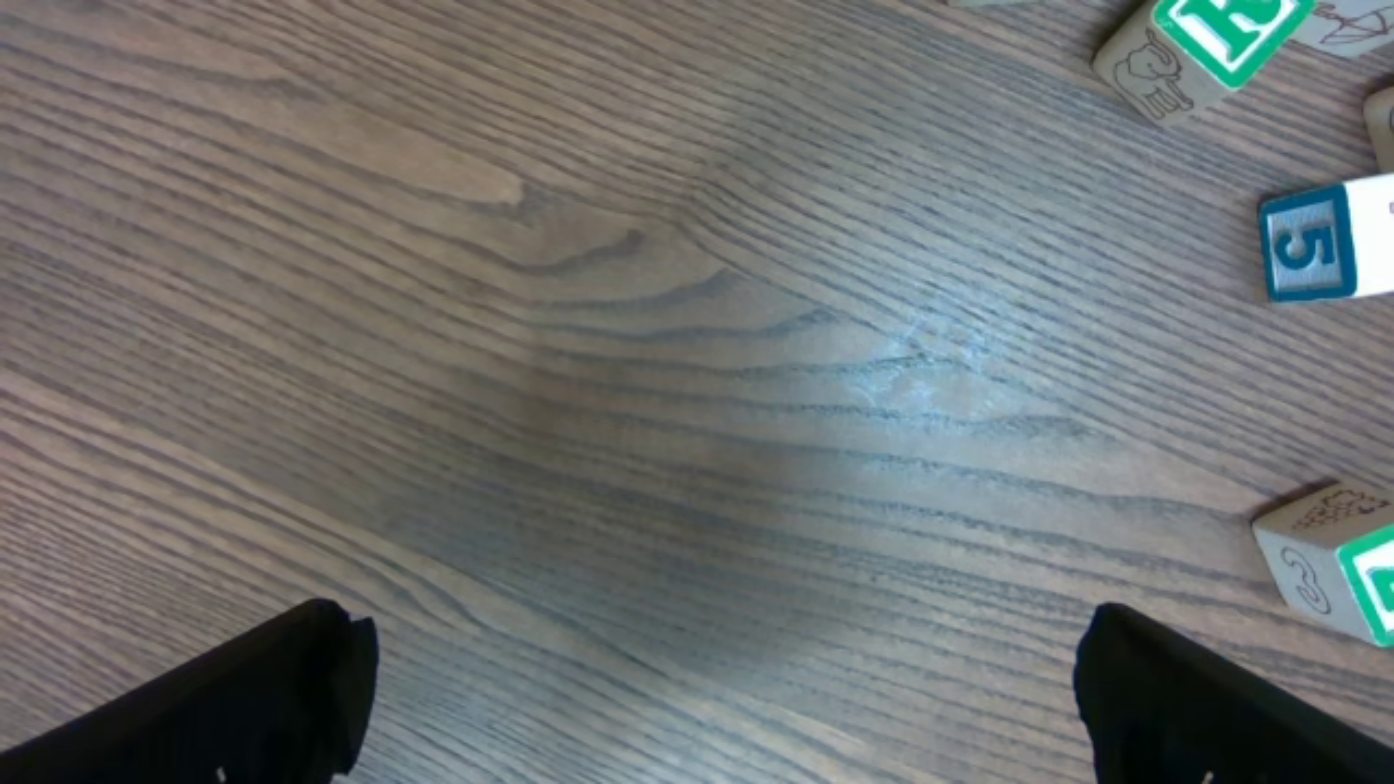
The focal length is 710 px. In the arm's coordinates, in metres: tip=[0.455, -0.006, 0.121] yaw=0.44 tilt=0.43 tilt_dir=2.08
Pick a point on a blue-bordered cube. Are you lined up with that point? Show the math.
Blue-bordered cube: pixel (1323, 227)
Spot straight below the gripper: (709, 491)
Gap right in the image: about 0.163 m
Gap up in the image: about 0.077 m
Image right, in the arm's axes = (cos(yaw), sin(yaw)) = (cos(0.44), sin(0.44)) = (0.905, 0.426)
Image up, in the arm's axes = (-sin(yaw), cos(yaw)) = (-0.426, 0.905)
Move = gap right * image right + gap up * image up = 0.163 * (0.905, 0.426) + 0.077 * (-0.426, 0.905) = (0.115, 0.139) m
New position = tip + move = (0.455, -0.006) + (0.115, 0.139) = (0.570, 0.133) m
Distance to move = sqrt(0.115^2 + 0.139^2) = 0.180 m
Lined up (within 0.02 m)? 0.180 >= 0.02, so no
